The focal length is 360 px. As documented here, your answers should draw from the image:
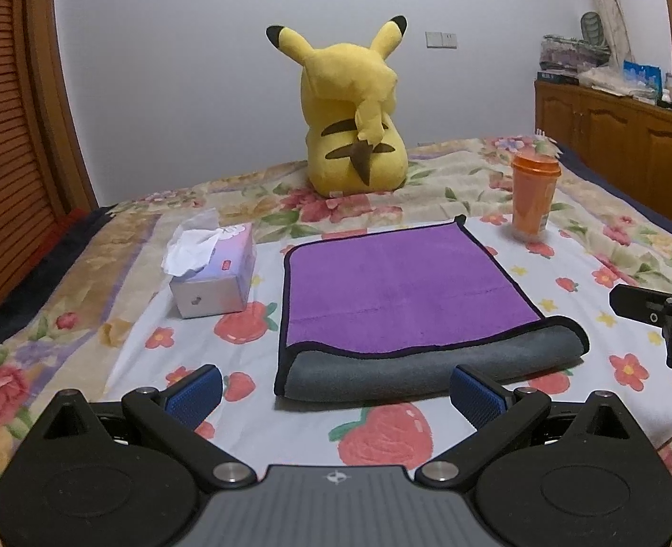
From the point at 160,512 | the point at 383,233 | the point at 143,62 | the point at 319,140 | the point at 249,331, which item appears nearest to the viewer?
the point at 160,512

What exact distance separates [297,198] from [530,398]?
2.561ft

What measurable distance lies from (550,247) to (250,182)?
78.5 cm

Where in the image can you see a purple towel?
(397, 285)

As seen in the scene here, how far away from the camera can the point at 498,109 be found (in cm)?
167.2

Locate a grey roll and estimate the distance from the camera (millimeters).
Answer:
(430, 361), 305 millimeters

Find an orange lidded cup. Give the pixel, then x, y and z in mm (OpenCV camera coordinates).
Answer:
[535, 195], at (298, -119, 461)

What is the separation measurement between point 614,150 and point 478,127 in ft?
2.559

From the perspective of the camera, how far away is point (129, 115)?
1.450m

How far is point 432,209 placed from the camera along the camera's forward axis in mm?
674

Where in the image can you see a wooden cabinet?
(630, 133)

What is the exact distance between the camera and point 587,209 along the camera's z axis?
0.639 m

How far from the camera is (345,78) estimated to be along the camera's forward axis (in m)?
0.640

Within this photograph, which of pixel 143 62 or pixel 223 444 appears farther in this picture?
pixel 143 62

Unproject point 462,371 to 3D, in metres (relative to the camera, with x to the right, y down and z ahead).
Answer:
(0.050, 0.038, 0.129)

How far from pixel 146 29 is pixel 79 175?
825 millimetres

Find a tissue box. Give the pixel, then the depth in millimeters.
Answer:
(214,269), 411 millimeters

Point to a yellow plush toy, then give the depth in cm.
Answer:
[354, 114], 70.2 cm

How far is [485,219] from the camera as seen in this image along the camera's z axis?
586mm

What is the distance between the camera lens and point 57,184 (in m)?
0.691

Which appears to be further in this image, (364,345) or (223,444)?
(364,345)

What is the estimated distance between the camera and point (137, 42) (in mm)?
1256

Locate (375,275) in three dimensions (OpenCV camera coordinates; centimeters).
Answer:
(5.2, 0.3, 46.0)
